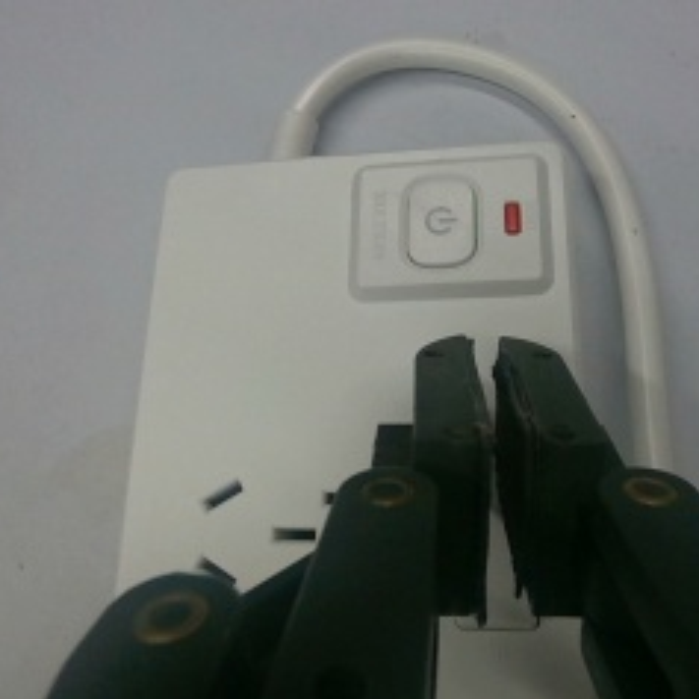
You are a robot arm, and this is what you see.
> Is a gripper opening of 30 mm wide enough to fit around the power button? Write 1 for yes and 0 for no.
1
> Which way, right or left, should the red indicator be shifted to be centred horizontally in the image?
Left
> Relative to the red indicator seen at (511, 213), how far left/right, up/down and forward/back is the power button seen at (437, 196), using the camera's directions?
Left by 14 mm; up by 4 mm; forward by 4 mm
